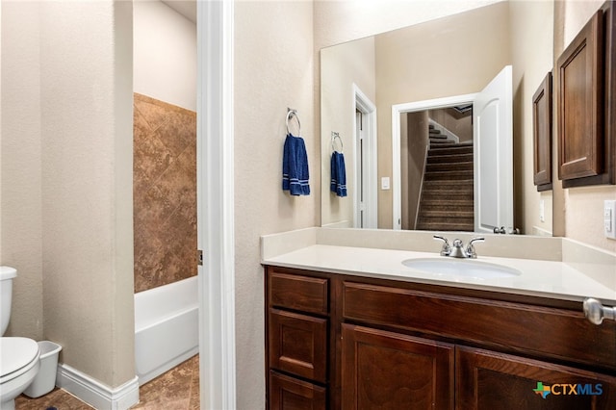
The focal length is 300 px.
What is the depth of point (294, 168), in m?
1.581
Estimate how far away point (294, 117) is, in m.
1.656
